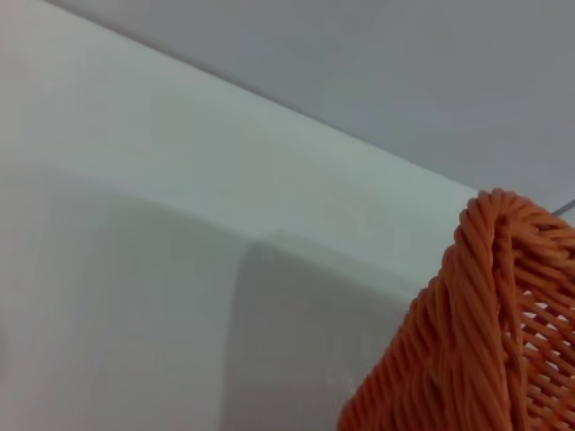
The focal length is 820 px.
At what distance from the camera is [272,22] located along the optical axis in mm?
345

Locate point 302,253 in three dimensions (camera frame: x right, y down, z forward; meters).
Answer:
(0.006, 0.016, 0.351)

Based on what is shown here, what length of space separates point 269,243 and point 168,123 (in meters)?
0.066

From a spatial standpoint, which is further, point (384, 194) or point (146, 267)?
point (384, 194)

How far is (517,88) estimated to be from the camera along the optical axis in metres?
0.383

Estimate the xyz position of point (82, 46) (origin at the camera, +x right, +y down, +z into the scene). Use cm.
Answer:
(-8.5, -7.0, 33.9)

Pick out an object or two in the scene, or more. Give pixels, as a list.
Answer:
- basket (496, 383)

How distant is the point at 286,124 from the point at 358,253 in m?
0.071

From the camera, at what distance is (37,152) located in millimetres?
298

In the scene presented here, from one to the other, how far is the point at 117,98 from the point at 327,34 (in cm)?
9.3

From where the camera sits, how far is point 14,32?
0.322 metres

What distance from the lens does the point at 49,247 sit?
0.280m

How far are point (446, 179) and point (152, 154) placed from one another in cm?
18.1

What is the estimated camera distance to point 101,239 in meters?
0.294

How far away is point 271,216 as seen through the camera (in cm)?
35.2

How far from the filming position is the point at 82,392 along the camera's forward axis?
10.25 inches

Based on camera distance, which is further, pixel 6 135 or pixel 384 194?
pixel 384 194
